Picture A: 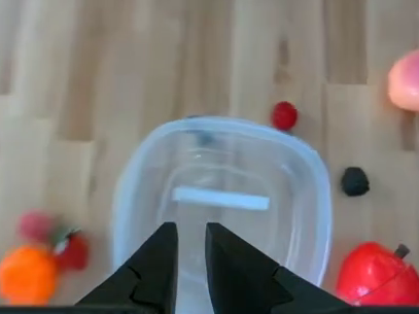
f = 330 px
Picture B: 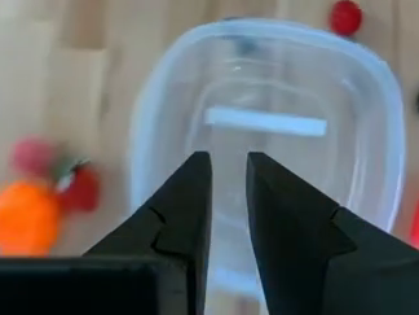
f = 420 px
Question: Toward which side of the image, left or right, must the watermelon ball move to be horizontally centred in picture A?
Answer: right

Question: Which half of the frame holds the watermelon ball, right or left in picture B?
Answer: left

